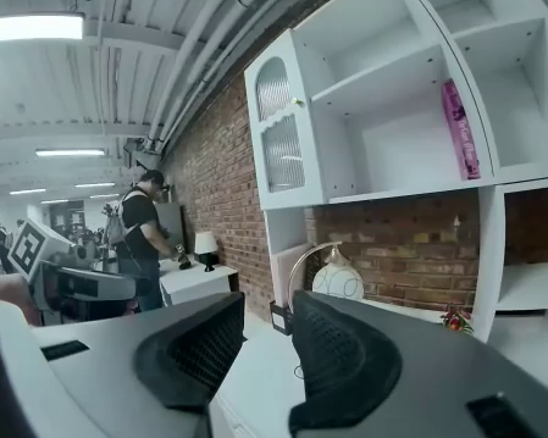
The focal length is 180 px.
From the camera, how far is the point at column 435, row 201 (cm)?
53.5cm.
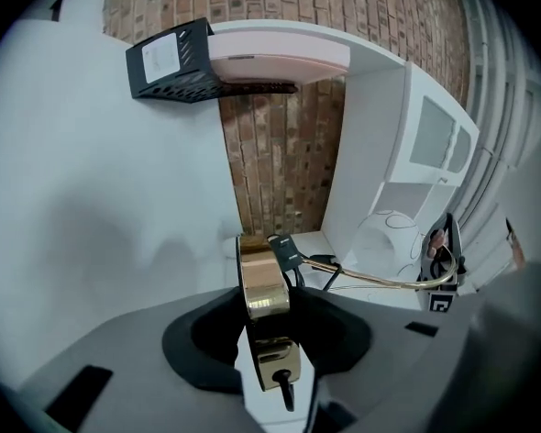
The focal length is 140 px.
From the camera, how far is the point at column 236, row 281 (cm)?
51.8cm.
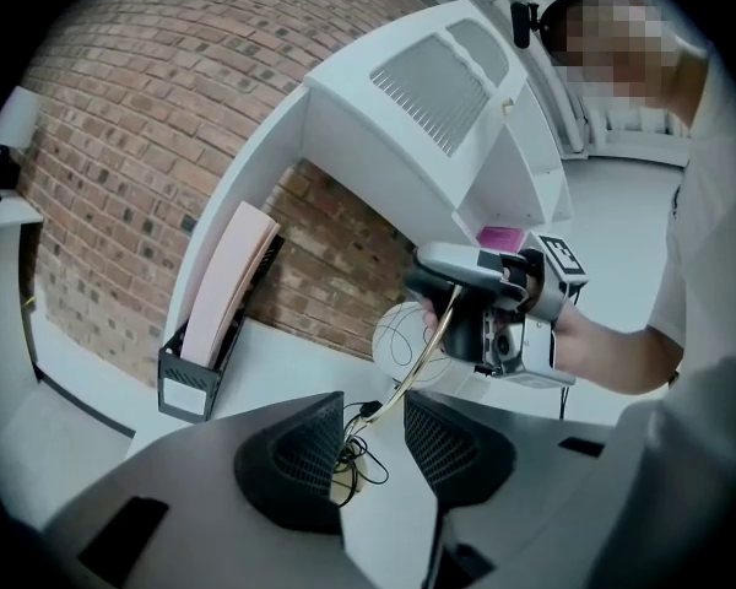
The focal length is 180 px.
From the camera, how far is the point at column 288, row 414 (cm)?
6.7cm.
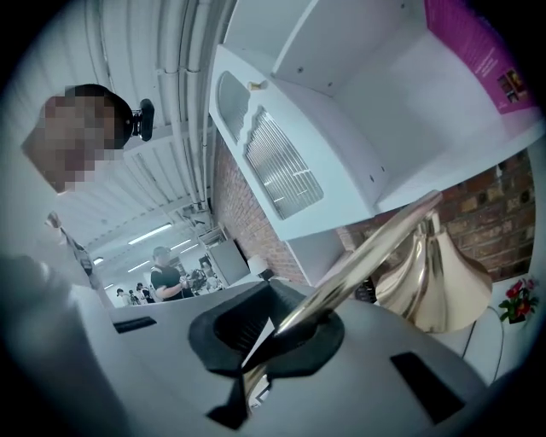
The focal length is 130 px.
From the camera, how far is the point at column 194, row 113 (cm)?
87.6cm.
